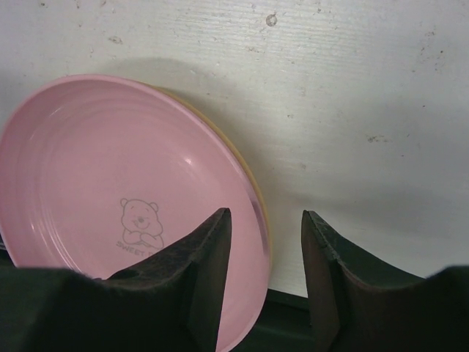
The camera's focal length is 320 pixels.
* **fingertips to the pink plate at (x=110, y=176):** 4.8 inches
